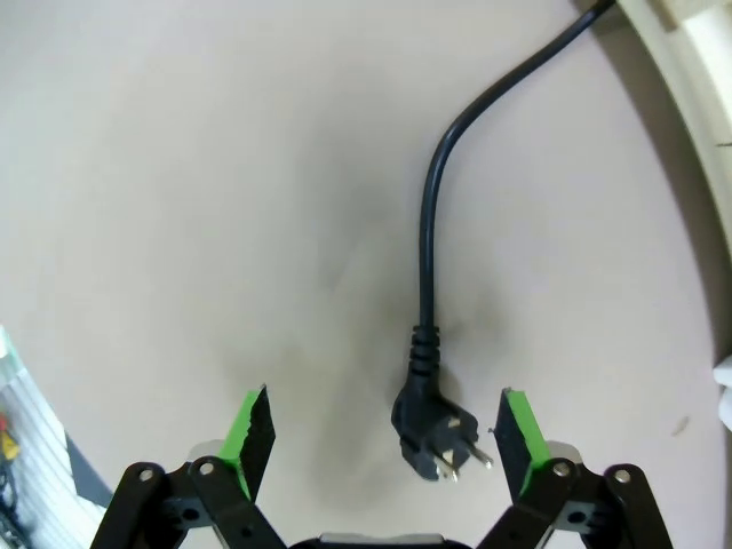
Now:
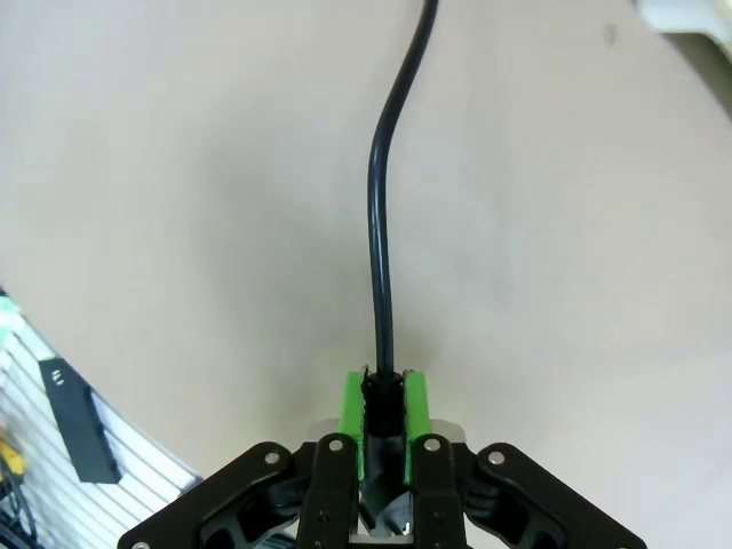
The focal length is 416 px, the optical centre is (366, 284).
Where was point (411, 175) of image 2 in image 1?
[467, 517]
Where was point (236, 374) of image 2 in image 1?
out of view
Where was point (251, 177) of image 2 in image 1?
[346, 486]
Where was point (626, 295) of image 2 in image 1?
out of view
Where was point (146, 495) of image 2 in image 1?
hidden
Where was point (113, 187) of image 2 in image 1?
[211, 436]
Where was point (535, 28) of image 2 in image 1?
[628, 425]
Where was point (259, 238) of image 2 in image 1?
[336, 522]
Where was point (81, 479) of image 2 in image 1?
[78, 494]
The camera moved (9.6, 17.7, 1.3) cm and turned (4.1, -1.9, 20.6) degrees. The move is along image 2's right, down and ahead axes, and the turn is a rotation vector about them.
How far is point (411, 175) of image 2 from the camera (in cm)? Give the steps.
Match in image 1: (467, 517)
Lens distortion: too large to triangulate
Depth: about 19.5 cm
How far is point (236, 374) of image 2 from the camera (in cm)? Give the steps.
Match in image 1: out of view, so can't triangulate
Depth: about 20.7 cm
